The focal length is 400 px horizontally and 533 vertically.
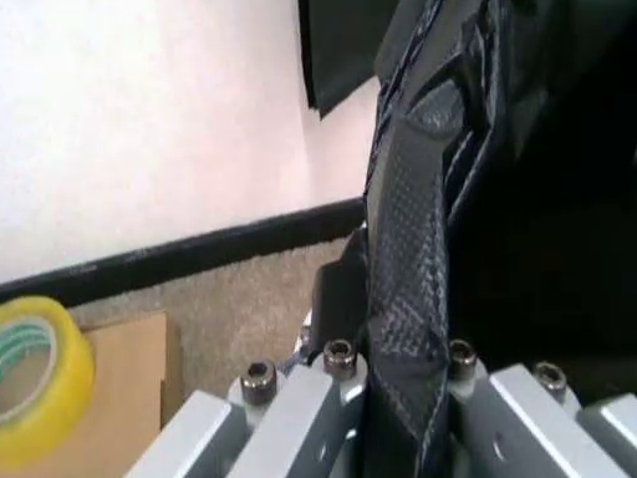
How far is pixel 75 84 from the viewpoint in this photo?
1.295 feet

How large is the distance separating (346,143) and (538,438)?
46.6 centimetres

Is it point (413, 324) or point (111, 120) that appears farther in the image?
point (111, 120)

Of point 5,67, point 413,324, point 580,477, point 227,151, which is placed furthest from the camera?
point 227,151

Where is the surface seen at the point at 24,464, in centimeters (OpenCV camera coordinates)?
(-27.7, 16.0, 38.7)

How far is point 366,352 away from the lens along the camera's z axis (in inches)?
3.81

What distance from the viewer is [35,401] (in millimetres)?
377

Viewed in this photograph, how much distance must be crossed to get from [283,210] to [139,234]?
0.596 feet

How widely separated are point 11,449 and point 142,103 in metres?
0.270

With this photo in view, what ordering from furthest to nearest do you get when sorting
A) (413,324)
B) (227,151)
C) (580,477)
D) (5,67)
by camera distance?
(227,151) > (5,67) > (413,324) > (580,477)

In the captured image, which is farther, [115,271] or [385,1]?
[115,271]

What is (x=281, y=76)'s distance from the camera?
44.2 centimetres

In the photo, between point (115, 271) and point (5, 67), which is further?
point (115, 271)

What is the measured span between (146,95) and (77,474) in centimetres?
28.3

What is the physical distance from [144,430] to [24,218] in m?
0.228

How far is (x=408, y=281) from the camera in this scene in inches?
3.61

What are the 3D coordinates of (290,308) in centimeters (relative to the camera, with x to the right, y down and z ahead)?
(-3.7, 7.0, 54.5)

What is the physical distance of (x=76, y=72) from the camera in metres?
0.389

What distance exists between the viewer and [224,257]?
1.857 feet

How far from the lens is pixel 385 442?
0.085 metres

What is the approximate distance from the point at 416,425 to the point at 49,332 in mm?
444

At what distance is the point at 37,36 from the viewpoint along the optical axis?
1.198 ft

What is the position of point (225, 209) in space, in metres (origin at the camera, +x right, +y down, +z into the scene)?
(-0.119, -0.028, 0.530)
